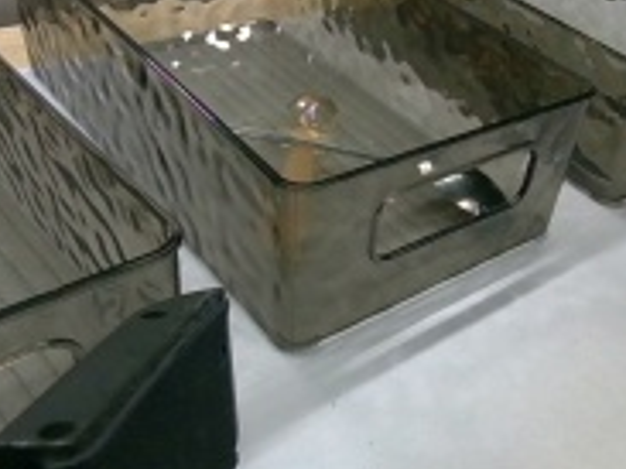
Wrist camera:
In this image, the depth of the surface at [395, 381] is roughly 27.2 cm.
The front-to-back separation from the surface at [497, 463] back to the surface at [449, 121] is 14.4 cm.
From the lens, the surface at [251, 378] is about 27.2 cm away.
